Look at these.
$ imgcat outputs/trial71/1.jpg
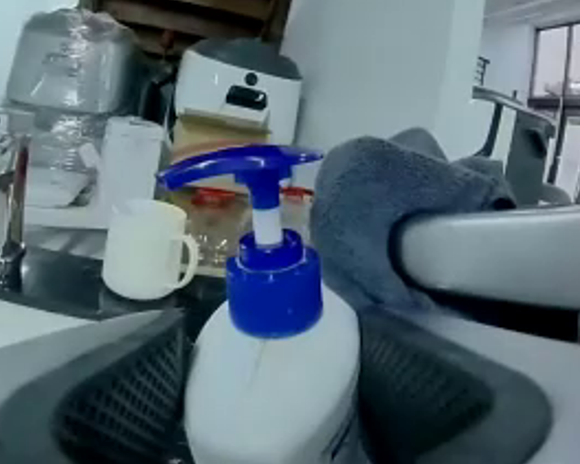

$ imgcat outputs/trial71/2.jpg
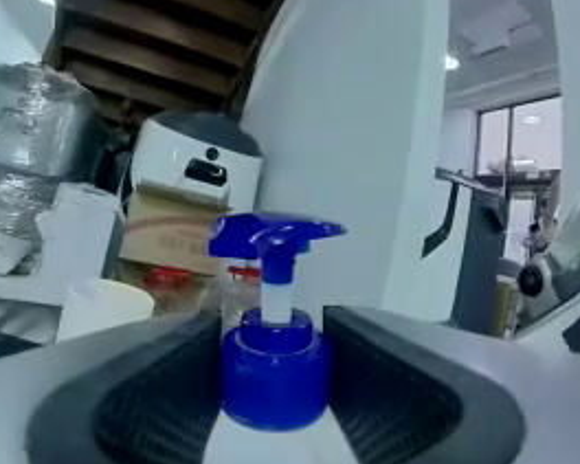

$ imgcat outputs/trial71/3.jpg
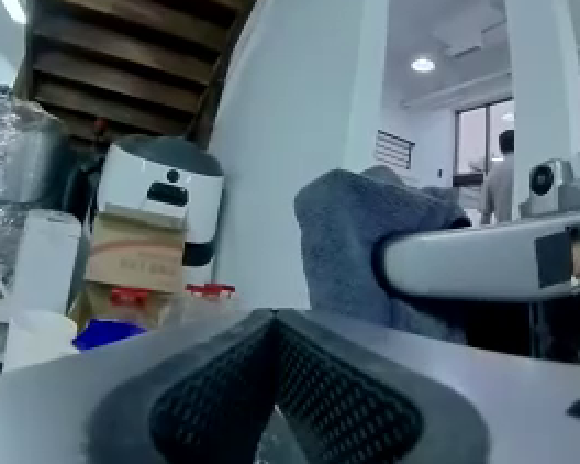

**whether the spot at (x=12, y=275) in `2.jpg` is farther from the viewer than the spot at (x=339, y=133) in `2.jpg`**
No.

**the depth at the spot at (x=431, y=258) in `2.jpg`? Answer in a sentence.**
In camera coordinates, the spot at (x=431, y=258) in `2.jpg` has a depth of 113.5 cm.

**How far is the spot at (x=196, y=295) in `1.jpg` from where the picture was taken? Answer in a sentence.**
Judging by eye, the spot at (x=196, y=295) in `1.jpg` is 39.1 cm from the camera.

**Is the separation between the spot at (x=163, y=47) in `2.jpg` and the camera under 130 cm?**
No.

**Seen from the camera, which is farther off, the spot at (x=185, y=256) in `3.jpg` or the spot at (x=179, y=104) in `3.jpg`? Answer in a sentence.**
Depth comparison of the spot at (x=185, y=256) in `3.jpg` and the spot at (x=179, y=104) in `3.jpg`: the farther is the spot at (x=179, y=104) in `3.jpg`.

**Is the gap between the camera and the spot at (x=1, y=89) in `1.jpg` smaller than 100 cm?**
No.

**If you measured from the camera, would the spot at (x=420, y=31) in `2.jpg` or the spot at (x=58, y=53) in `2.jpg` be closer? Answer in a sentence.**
Of the two, the spot at (x=420, y=31) in `2.jpg` and the spot at (x=58, y=53) in `2.jpg`, the one nearest the camera is the spot at (x=420, y=31) in `2.jpg`.

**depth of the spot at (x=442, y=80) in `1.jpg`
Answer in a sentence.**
The image puts the spot at (x=442, y=80) in `1.jpg` at a depth of 65.7 cm.

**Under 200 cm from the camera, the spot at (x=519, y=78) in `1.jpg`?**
No.

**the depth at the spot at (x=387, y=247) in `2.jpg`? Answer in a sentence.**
The camera sees the spot at (x=387, y=247) in `2.jpg` at a depth of 76.0 cm.

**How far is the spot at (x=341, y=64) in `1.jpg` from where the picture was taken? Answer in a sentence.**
The distance from the camera to the spot at (x=341, y=64) in `1.jpg` is 117.6 cm.

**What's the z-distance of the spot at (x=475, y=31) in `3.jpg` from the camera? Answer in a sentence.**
The spot at (x=475, y=31) in `3.jpg` is at a depth of 454.3 cm.

